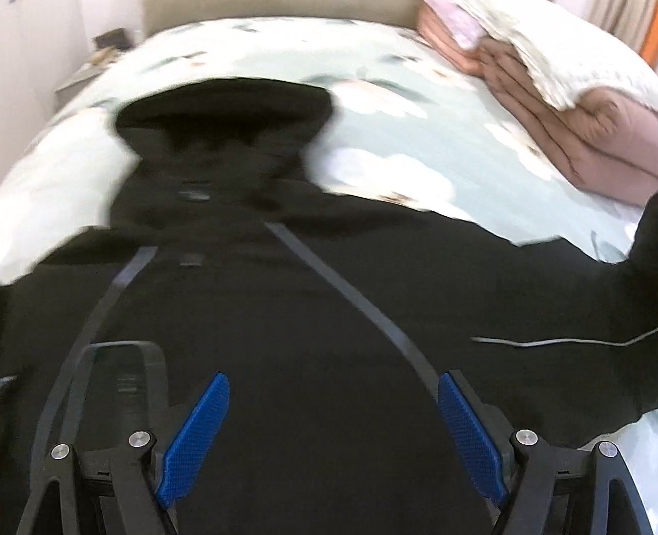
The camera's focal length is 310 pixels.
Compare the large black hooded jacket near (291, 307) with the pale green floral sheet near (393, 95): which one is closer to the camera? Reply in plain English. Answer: Of the large black hooded jacket near (291, 307) and the pale green floral sheet near (393, 95), the lower depth value goes to the large black hooded jacket.
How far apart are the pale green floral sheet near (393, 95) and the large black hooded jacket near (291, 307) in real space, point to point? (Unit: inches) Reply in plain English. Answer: The Euclidean distance from the pale green floral sheet near (393, 95) to the large black hooded jacket near (291, 307) measures 19.1in.
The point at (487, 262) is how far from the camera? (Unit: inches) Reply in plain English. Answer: Along the camera's viewing axis, the point at (487, 262) is 10.4in out.
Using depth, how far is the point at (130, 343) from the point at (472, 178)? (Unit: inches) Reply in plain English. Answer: Between the point at (130, 343) and the point at (472, 178), the distance is 17.1in.
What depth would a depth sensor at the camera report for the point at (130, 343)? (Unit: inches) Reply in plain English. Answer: The distance from the camera to the point at (130, 343) is 7.7in.
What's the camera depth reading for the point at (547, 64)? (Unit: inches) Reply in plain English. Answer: From the lens, the point at (547, 64) is about 15.7in away.
